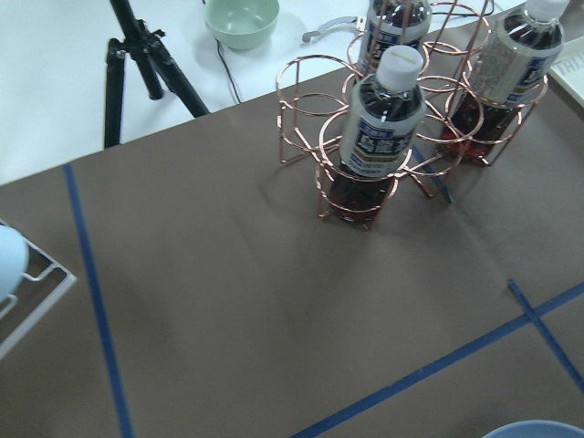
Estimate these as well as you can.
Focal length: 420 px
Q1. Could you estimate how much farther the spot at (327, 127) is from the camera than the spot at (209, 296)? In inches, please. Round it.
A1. ~4in

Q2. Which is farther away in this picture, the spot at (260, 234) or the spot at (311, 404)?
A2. The spot at (260, 234)

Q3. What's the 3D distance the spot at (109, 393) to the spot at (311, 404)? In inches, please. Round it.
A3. ~7in

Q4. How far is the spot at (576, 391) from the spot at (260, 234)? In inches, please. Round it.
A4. ~13in

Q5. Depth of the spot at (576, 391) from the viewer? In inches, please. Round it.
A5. ~16in

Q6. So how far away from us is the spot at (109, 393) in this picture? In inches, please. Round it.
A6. ~15in

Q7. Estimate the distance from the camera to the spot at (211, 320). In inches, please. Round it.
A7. ~17in

